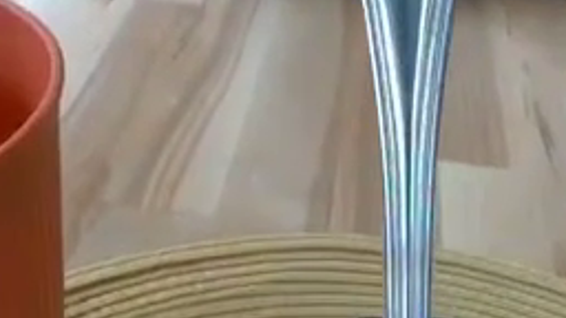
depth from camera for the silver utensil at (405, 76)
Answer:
3.8 in.
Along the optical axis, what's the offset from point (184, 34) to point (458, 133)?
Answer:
-2.4 in.
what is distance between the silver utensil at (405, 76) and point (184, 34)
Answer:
12.6 in.
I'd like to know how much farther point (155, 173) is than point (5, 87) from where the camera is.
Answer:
5.2 in.
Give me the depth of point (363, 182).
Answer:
12.2 in.
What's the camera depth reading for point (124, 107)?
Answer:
13.6 in.
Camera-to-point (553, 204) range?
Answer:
12.0 in.
